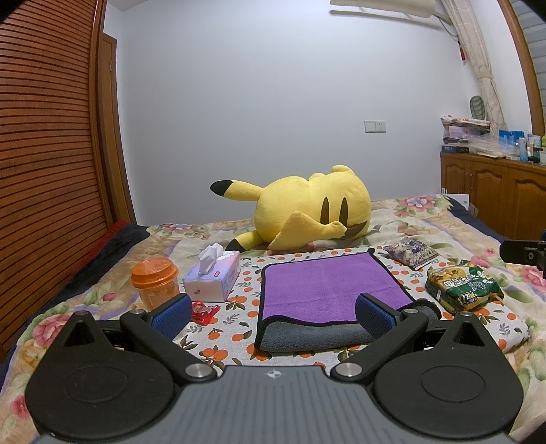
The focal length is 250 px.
The camera sees point (223, 175) at a depth of 1.8 metres.
Seen from the camera, the bed near (102, 293) lies at a depth of 0.6 metres.
The z-distance from the camera to point (167, 277) is 0.4 metres.
From where the picture was taken, the towel near (324, 287) is about 0.5 metres away.
Measured from the camera, point (267, 117) is 1.7 metres away.
